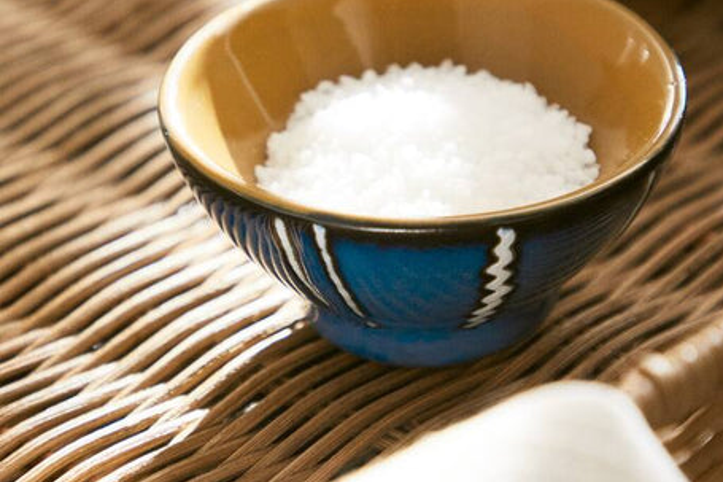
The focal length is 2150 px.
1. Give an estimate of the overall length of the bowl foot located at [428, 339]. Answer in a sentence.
It's about 3.7 cm long.
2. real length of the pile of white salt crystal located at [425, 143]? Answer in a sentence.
It comes to about 5.5 cm.
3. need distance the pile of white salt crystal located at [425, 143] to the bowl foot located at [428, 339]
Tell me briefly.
Around 3.4 cm.
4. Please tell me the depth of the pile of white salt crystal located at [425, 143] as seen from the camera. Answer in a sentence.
I'd estimate 37.4 cm.
